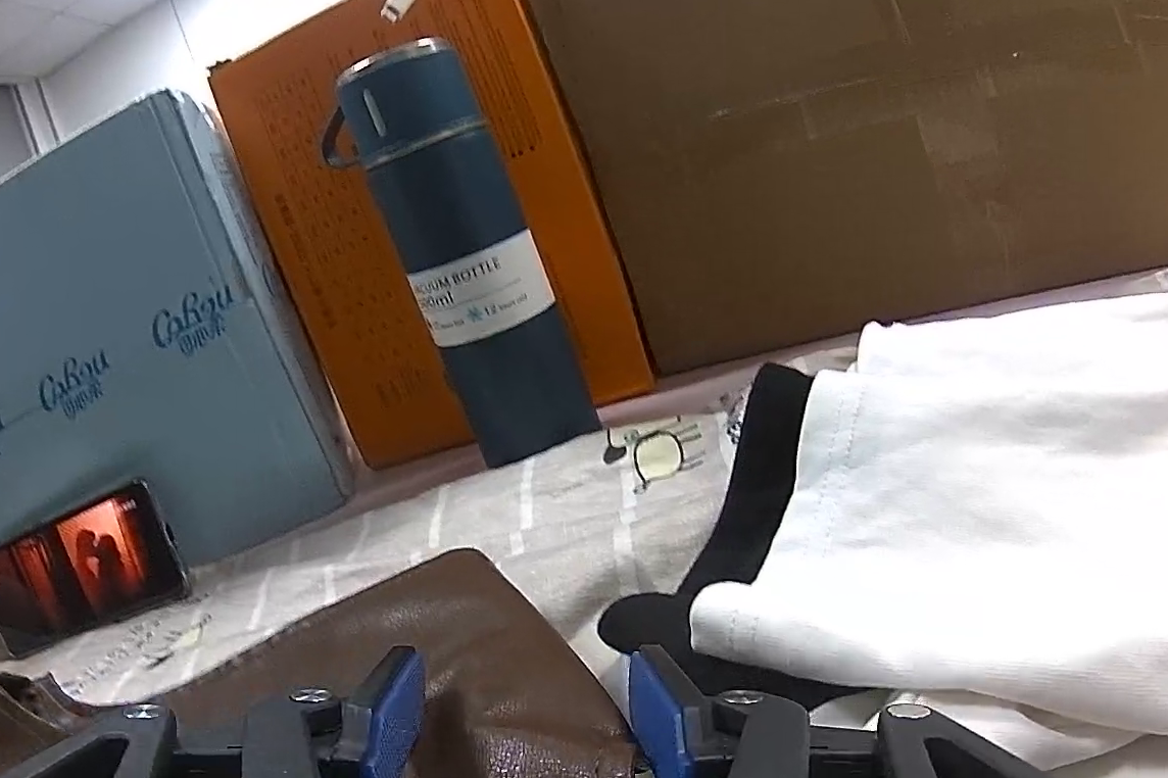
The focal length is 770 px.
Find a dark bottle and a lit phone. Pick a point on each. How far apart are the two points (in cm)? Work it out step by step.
Dark bottle: at (464, 252), depth ≈ 34.2 cm
Lit phone: at (81, 564), depth ≈ 40.5 cm
Difference in the image plane ≈ 28.5 cm
Depth difference = 40.5 - 34.2 = 6.3 cm
Total distance = sqrt(difference in the image plane^2 + depth difference^2) = sqrt(28.5^2 + 6.3^2) = 29.2 cm
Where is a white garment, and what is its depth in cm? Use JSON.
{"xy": [1054, 518], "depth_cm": 15.3}
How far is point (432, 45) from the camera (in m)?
0.307
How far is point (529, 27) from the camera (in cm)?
36.2
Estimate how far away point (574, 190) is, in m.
0.389
